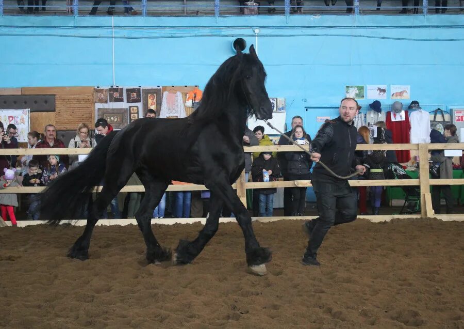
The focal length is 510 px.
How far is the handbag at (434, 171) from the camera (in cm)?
975.0
